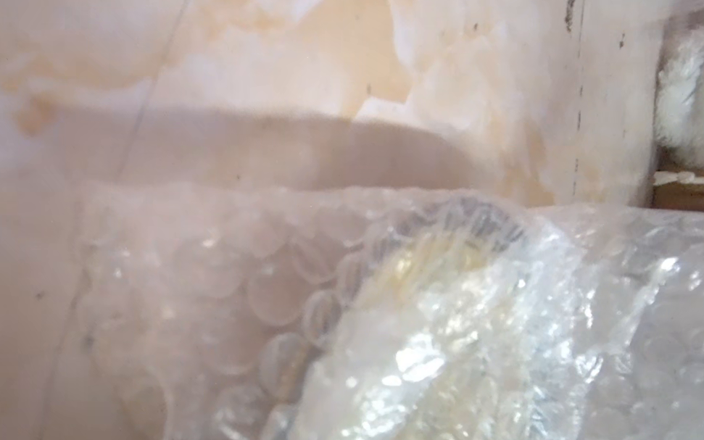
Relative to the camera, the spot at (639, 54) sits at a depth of 13 inches.
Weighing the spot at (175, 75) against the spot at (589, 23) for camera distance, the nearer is the spot at (175, 75).
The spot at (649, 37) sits 14 inches from the camera.
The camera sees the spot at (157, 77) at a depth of 3 inches.
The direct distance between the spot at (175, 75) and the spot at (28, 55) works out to 1 inch.
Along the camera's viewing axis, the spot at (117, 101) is 3 inches out.
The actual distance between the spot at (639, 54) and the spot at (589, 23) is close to 4 inches.
